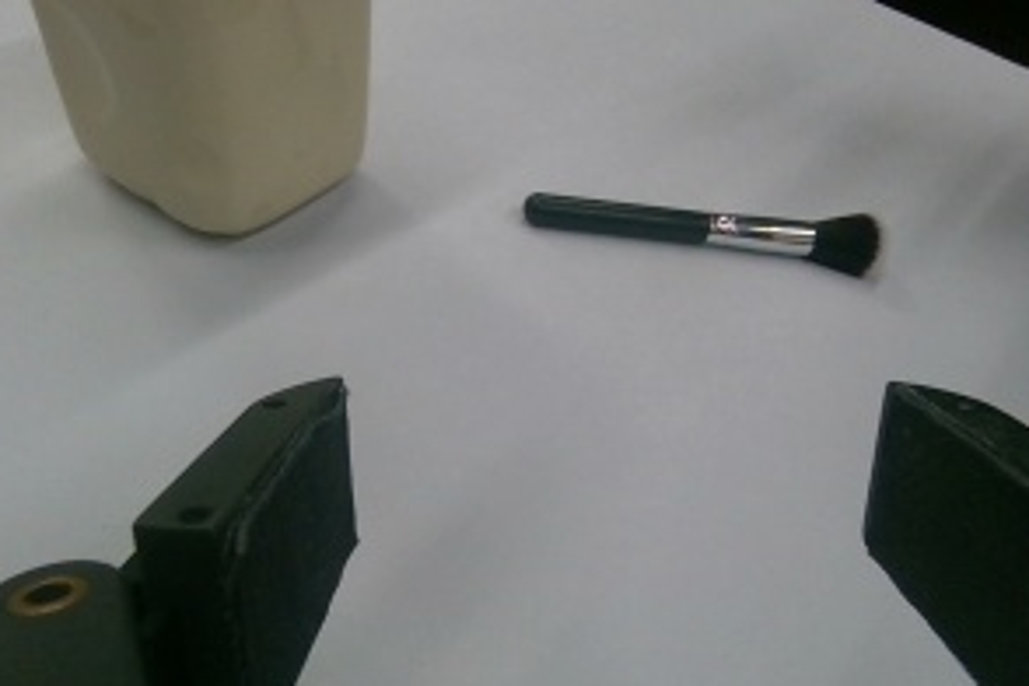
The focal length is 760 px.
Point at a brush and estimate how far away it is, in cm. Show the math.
Pixel: (705, 229)
Edges: (525, 222), (881, 246)
Size in the image = √((881 - 525)² + (246 - 222)²) = 357 px
Actual size ≈ 14.6 cm
Depth = focal length · actual size / size in the image = 760 · 14.6 / 357 = 31.1 cm
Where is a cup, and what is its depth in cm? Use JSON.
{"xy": [215, 106], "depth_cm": 21.7}
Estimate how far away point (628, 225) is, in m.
0.298
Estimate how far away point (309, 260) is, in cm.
26.3
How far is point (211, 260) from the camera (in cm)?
25.4
